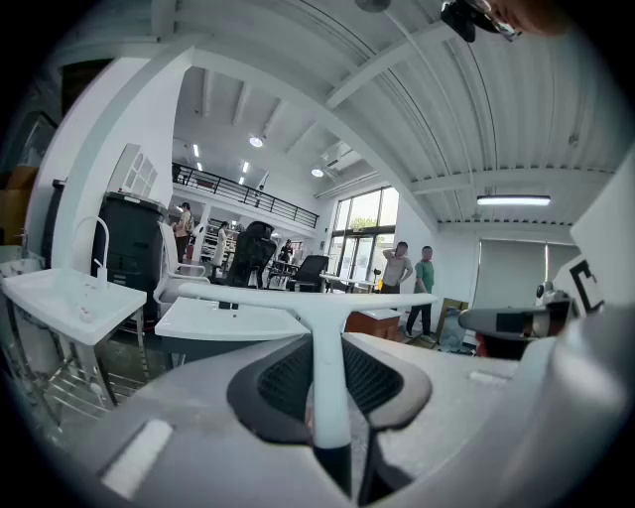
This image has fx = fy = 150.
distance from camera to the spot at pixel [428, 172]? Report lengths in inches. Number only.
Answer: 71.2
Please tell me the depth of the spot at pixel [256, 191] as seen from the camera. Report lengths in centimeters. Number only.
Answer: 567.3
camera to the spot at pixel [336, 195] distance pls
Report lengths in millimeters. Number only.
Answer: 6671
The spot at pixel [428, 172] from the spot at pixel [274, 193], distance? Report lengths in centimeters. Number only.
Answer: 588.0
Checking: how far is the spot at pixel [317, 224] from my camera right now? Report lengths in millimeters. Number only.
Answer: 7312
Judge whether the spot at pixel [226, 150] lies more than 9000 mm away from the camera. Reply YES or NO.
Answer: NO.
